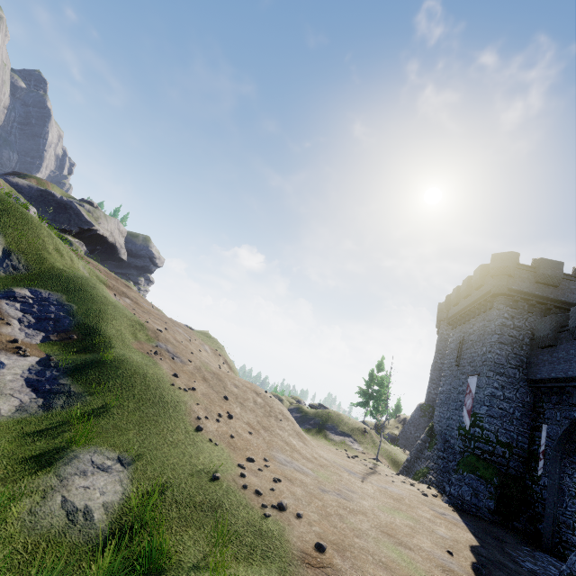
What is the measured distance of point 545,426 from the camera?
54.6 feet

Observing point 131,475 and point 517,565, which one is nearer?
point 131,475

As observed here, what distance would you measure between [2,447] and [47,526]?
2747 mm

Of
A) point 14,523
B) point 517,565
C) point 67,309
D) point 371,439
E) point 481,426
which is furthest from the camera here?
point 371,439

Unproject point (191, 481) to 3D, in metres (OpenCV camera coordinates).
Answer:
(-2.85, 5.69, 8.48)

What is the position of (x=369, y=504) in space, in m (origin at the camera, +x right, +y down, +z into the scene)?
(3.29, 8.75, 11.65)

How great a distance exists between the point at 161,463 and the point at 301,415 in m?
27.2

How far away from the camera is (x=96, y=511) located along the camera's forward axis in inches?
261

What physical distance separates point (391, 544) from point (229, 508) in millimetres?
5147

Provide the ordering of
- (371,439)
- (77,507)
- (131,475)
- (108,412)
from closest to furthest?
(77,507) → (131,475) → (108,412) → (371,439)

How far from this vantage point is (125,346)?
1520 cm

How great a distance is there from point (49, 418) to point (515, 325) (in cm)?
2587

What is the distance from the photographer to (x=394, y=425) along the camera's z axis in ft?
162

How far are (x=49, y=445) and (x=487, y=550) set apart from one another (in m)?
15.7

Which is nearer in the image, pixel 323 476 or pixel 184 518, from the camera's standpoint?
pixel 184 518

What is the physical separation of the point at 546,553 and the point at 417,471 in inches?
428

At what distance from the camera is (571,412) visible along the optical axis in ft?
50.1

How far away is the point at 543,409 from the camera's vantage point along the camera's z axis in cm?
1739

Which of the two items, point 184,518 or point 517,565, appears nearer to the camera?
point 184,518

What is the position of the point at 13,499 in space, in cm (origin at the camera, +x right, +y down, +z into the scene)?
(-589, 454, 617)

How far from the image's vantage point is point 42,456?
7.46m

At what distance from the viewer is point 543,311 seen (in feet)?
66.0

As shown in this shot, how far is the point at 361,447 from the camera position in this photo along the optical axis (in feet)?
87.8
